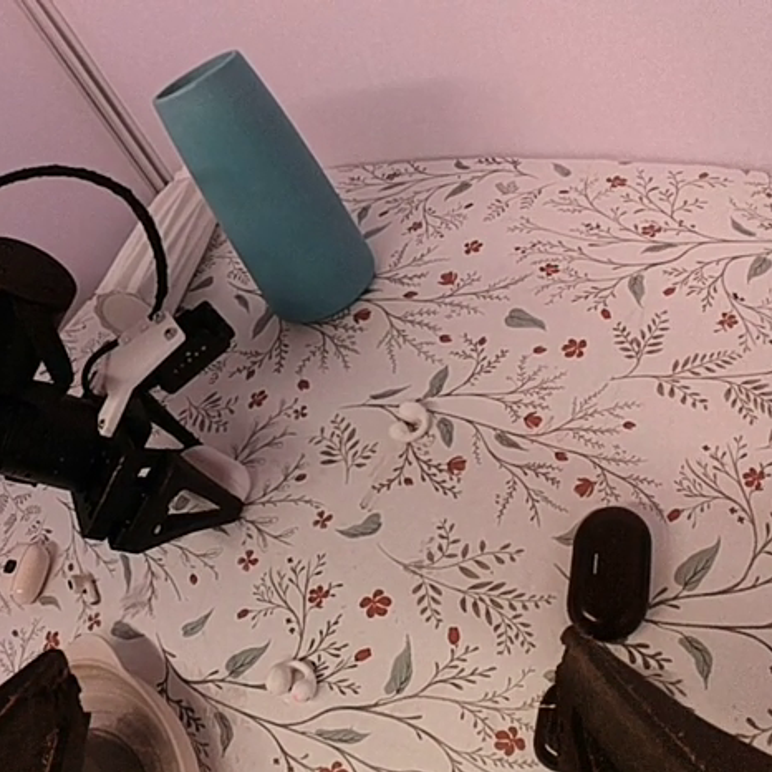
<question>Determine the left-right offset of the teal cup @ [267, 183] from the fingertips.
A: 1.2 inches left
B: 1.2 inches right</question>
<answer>A</answer>
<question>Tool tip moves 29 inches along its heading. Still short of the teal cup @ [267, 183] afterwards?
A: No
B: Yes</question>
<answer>A</answer>
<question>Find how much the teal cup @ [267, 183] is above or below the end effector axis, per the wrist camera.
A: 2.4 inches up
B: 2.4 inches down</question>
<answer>A</answer>
